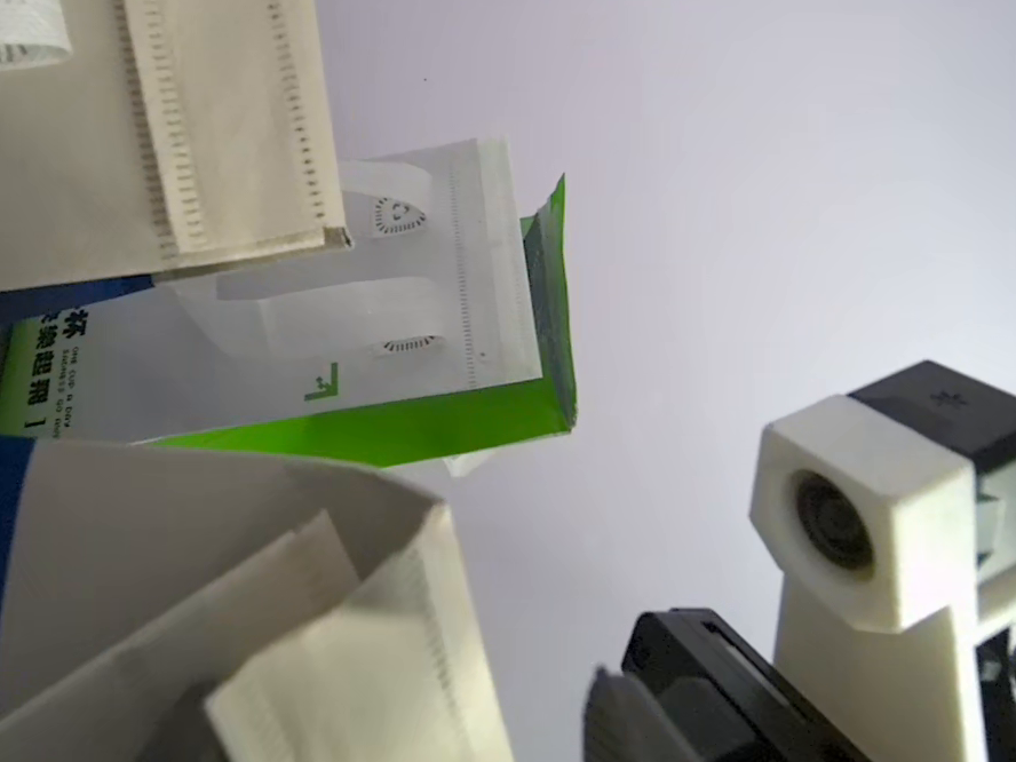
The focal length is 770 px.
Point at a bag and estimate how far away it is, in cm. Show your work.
Location: (390, 350)
Endpoints: (5, 372), (565, 281)
Apparent span = sqrt((565 - 5)^2 + (372 - 281)^2) = 567 px
Physical span: about 25.9 cm
Depth = focal length * physical span / apparent span = 770 * 25.9 / 567 = 35.2 cm
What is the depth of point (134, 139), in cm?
14.3
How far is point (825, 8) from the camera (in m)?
0.651
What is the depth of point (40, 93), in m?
0.141
